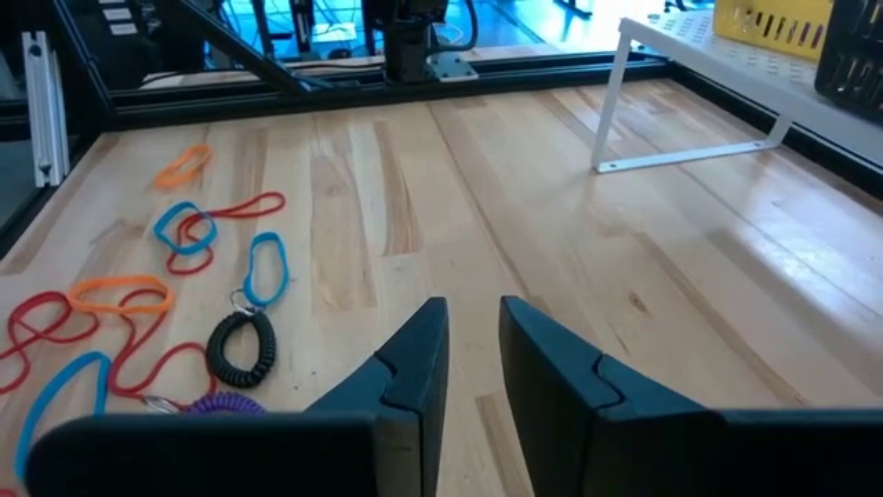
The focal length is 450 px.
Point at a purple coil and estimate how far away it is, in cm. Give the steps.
Location: (228, 401)
Edge pixels: (193, 403), (257, 403)
Size in pixels = 257 - 193 = 64 px
True size ≈ 3.3 cm
Depth = focal length × true size / size in pixels = 450 × 3.3 / 64 = 23.2 cm
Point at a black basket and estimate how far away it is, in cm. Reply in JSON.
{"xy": [850, 64], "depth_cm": 20.2}
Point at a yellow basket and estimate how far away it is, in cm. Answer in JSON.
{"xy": [780, 25], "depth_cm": 27.1}
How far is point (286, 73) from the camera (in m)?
0.509
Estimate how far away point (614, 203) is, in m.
0.391
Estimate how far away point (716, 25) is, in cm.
30.2
